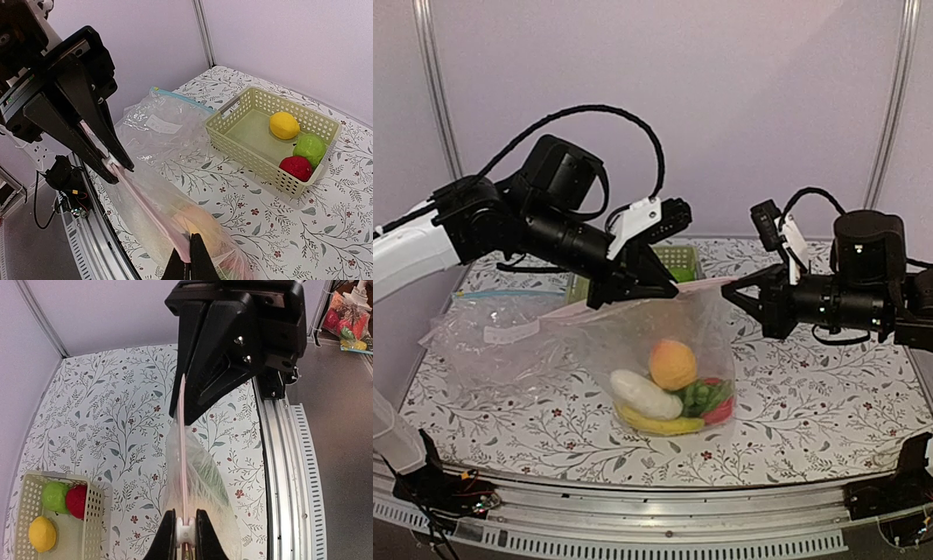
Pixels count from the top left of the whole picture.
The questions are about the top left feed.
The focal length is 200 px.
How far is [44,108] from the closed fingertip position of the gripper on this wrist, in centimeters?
11.6

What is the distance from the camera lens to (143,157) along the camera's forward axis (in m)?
0.463

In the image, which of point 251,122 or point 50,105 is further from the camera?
point 251,122

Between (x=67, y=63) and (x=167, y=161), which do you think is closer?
(x=67, y=63)

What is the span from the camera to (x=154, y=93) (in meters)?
0.633

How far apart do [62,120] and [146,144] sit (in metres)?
0.390

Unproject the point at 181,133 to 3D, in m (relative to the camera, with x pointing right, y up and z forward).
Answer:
(-0.016, 0.014, 0.503)

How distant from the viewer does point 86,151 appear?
0.111 m

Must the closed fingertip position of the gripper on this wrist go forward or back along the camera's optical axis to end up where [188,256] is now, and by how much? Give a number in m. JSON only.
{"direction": "back", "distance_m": 0.022}

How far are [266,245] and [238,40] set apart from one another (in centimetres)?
70.8

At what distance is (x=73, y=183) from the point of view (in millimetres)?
492

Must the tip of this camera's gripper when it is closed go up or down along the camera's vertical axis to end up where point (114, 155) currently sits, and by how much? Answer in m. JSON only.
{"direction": "up", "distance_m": 0.042}

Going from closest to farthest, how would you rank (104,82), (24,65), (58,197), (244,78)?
(24,65), (104,82), (58,197), (244,78)

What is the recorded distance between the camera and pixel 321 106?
1.756 ft

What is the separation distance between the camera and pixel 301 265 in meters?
0.277

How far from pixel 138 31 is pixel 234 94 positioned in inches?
16.58

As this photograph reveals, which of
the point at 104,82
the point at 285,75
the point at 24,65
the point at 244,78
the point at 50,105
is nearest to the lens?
the point at 24,65

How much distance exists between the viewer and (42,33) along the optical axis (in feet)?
0.238

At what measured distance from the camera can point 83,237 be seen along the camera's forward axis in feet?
1.417

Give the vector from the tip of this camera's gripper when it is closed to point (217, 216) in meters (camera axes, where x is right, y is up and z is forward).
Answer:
(0.064, -0.114, 0.308)

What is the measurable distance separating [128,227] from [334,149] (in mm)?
559

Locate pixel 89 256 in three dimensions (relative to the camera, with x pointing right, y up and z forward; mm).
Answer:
(-243, -289, 390)

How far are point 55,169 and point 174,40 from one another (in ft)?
2.141

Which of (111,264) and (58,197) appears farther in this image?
(58,197)

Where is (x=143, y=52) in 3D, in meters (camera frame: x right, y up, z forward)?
(-0.169, 0.330, 0.698)

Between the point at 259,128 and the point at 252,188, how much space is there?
0.189 meters

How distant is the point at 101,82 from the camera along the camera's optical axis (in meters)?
0.157
